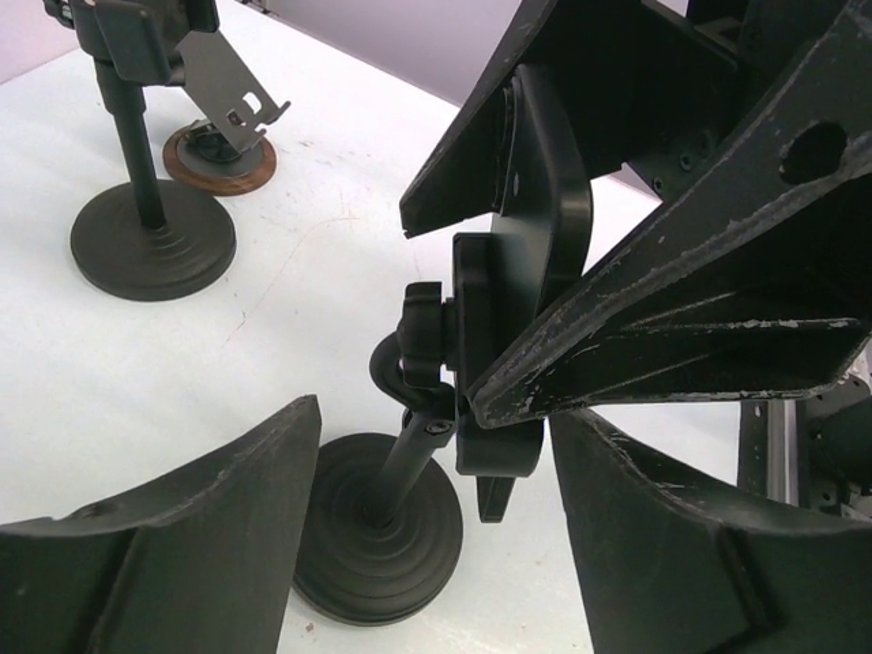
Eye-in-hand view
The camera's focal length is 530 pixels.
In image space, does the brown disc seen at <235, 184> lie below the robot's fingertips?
no

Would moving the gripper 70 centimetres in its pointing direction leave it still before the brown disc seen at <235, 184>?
no

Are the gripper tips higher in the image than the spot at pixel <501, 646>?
yes

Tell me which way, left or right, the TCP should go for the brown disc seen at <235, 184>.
left

